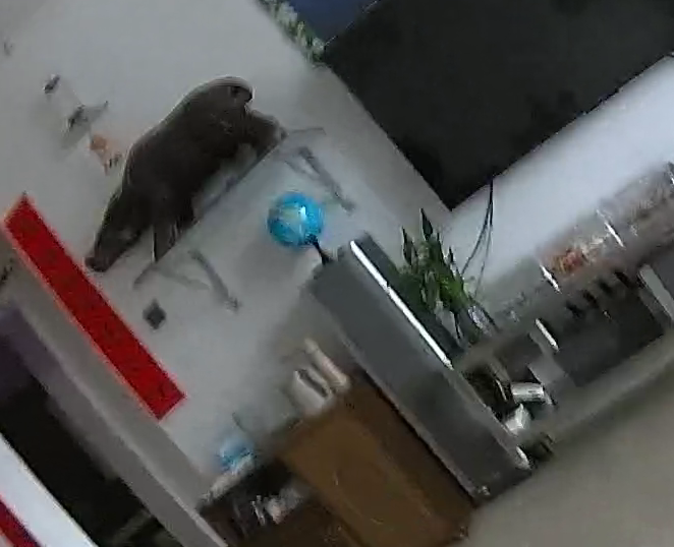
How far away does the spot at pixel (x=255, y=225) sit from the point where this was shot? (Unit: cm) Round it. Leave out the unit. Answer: 265
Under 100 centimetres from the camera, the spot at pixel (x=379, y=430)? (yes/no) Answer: No.
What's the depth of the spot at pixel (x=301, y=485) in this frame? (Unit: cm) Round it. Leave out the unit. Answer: 247
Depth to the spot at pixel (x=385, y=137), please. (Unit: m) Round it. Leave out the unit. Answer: 2.46
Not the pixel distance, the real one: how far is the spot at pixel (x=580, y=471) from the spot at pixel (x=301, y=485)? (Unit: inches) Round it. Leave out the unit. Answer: 37
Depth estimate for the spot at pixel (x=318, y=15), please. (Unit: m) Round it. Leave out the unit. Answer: 2.45
